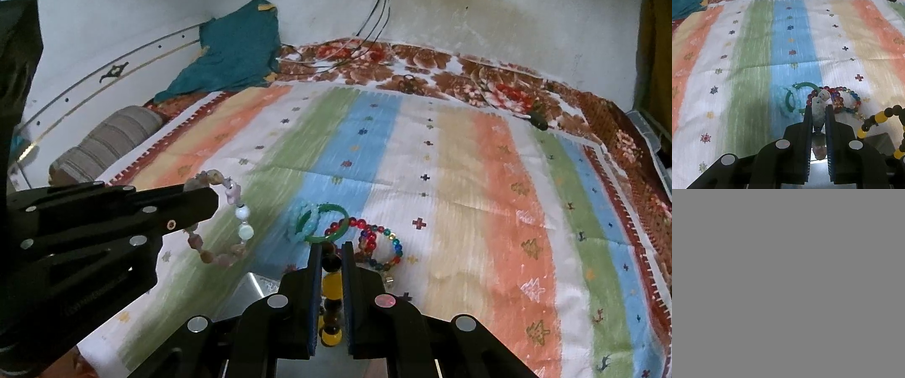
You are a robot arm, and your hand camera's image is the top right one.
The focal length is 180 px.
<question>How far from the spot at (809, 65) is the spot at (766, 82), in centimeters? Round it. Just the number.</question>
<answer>11</answer>
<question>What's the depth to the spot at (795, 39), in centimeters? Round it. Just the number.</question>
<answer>48</answer>
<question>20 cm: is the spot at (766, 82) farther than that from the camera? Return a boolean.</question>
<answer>True</answer>
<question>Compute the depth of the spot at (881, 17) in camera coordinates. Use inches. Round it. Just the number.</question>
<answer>22</answer>
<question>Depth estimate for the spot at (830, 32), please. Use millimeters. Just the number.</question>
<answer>495</answer>
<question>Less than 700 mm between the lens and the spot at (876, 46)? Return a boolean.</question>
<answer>True</answer>
